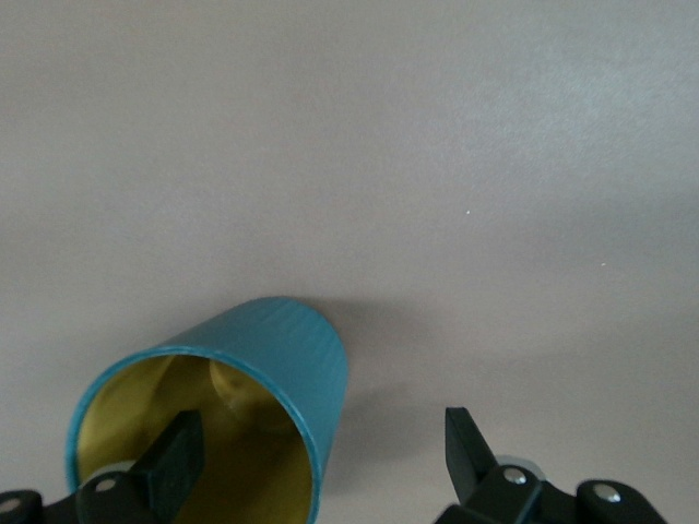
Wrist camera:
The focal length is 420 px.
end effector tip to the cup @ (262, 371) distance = 4.9 cm
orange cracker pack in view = no
